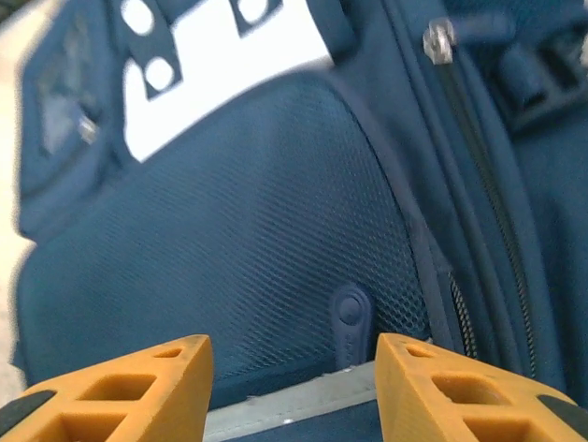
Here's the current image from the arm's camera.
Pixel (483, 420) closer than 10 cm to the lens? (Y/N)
Y

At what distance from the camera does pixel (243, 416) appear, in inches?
~5.0 in

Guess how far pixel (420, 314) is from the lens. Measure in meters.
~0.108 m

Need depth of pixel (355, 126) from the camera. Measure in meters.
~0.124 m

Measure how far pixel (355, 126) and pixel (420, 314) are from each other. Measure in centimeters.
~6.3 cm

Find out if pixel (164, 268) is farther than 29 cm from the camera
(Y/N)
N

